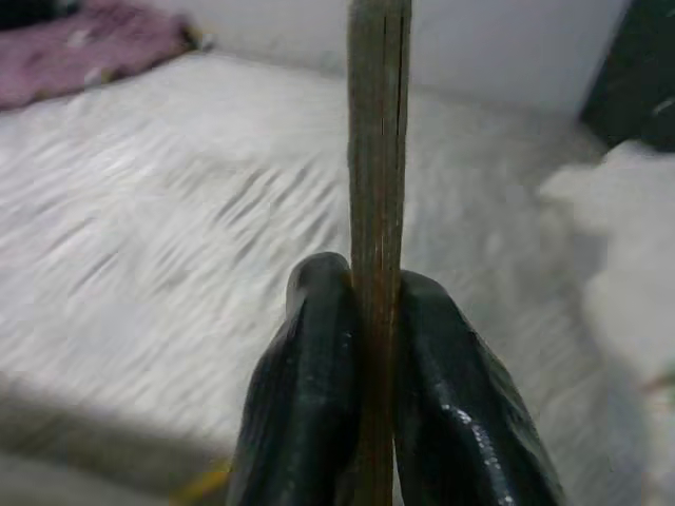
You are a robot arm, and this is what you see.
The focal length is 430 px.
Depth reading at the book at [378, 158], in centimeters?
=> about 7.5 cm
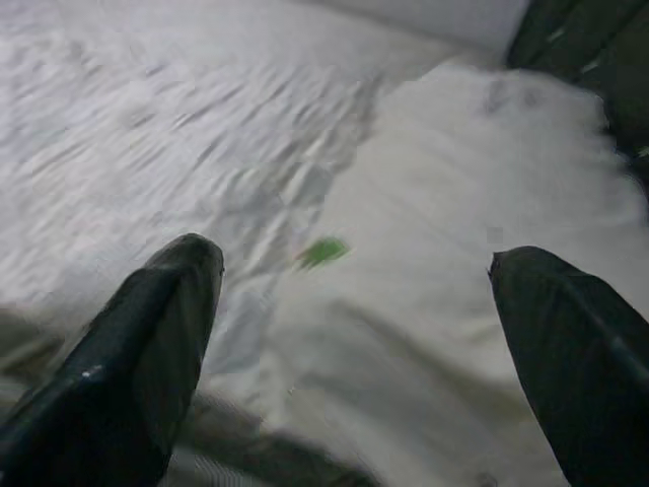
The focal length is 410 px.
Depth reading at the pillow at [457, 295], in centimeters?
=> about 29.5 cm
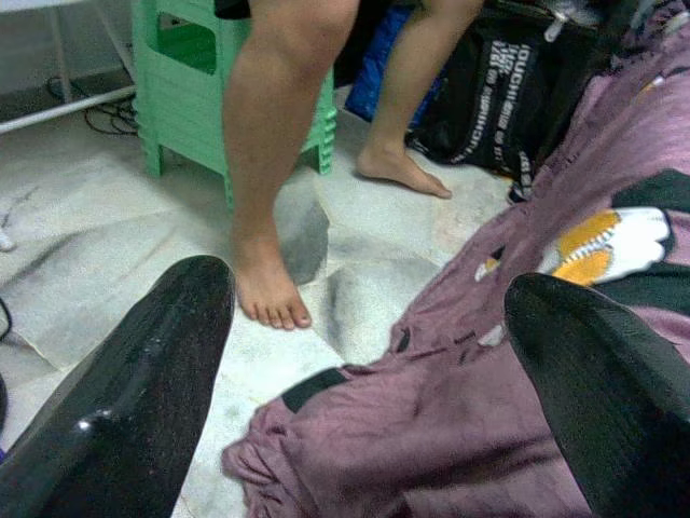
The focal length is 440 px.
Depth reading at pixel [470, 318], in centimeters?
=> about 72.8 cm
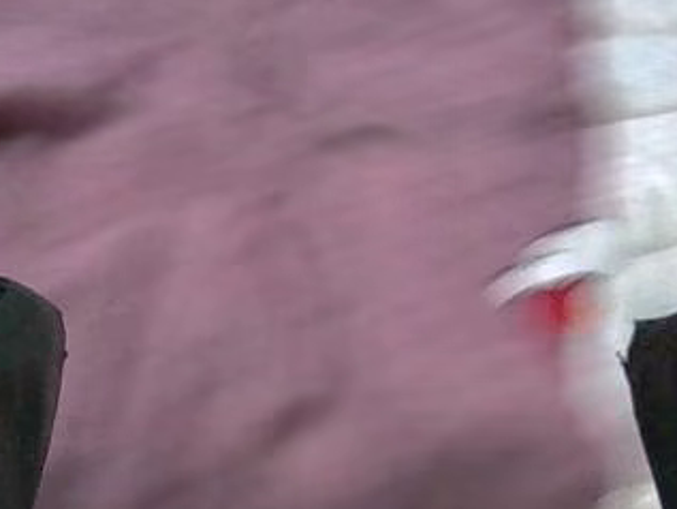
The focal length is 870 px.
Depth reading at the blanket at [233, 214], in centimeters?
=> about 21.5 cm
